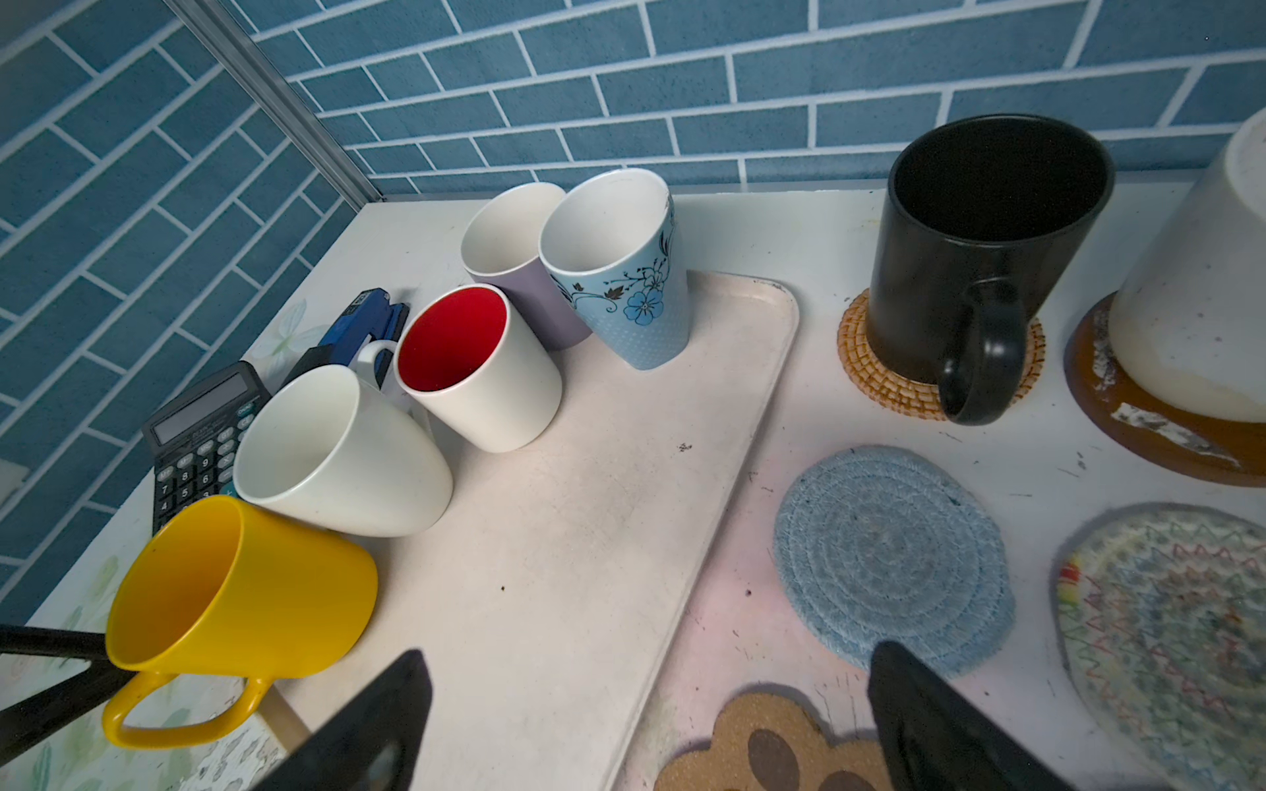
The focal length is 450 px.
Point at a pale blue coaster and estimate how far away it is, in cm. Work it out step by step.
Position in the image: (891, 554)
Edges: (820, 642), (969, 492)
Size in the image = sqrt((969 - 820)^2 + (642 - 492)^2) = 211 px
Physical size ≈ 10.4 cm
Distance from the camera = focal length * physical size / size in the image = 450 * 10.4 / 211 = 22.2 cm
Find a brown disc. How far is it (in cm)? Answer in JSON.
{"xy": [1158, 439], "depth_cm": 20.8}
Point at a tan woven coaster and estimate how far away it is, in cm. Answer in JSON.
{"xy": [862, 363], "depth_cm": 27.9}
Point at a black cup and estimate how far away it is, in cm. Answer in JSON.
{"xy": [986, 246], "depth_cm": 17.7}
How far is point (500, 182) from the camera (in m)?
0.555
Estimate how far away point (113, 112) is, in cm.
44.8
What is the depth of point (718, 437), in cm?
28.6
